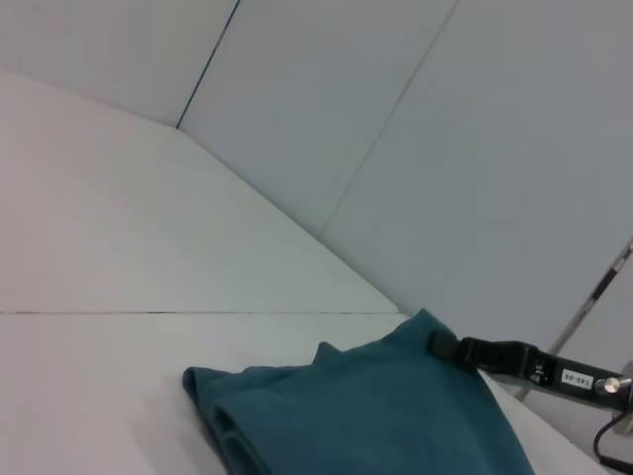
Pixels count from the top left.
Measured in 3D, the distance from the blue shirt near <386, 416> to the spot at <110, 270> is 25.3 cm.
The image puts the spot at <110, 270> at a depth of 50.4 cm.
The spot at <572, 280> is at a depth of 77.4 cm.
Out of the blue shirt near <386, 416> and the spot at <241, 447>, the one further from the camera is the blue shirt near <386, 416>.
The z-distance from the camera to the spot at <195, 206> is 79.0 cm.
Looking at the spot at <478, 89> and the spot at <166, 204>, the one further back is the spot at <478, 89>.
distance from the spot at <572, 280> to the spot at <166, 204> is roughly 51.8 cm
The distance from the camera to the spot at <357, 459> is 41.1 cm.
